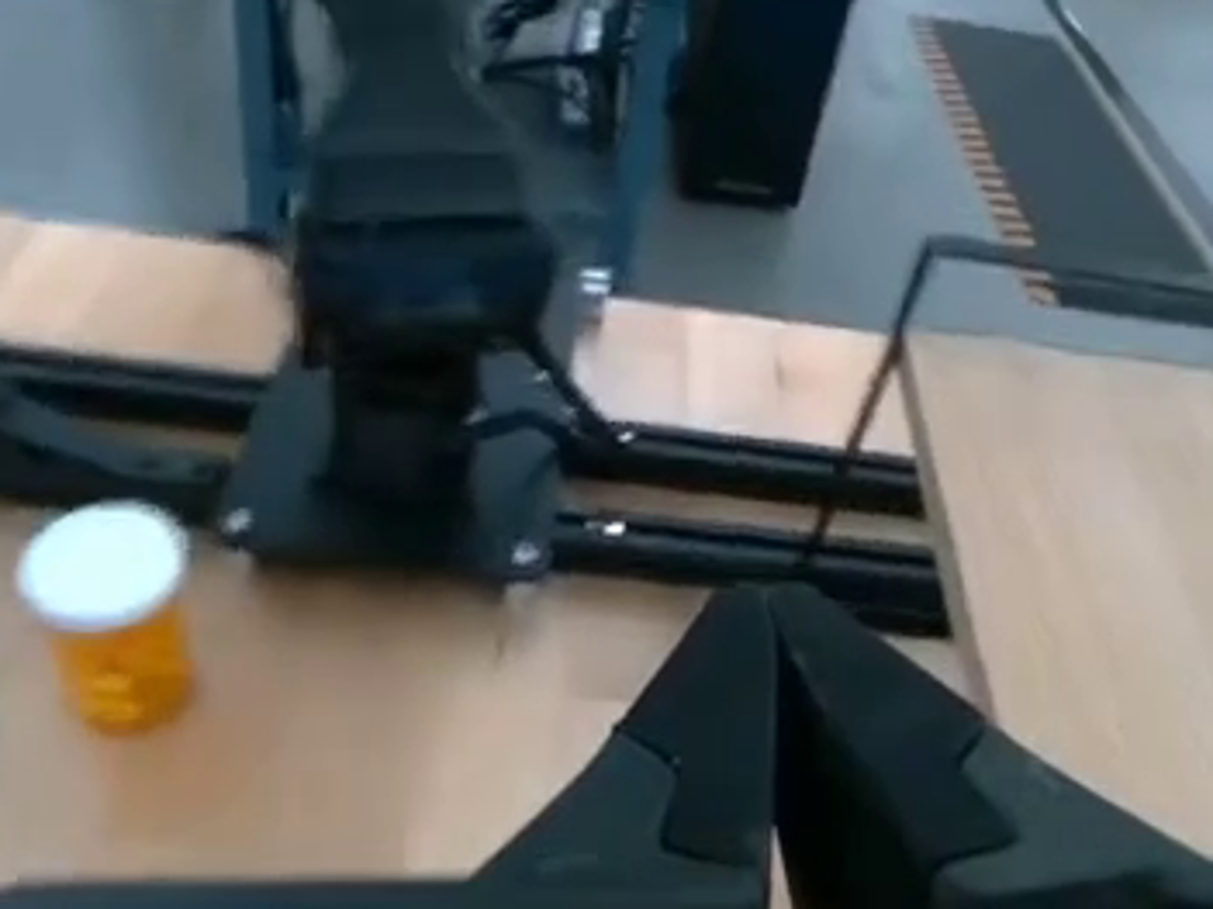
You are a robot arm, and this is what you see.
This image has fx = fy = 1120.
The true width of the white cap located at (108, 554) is 1.9in.
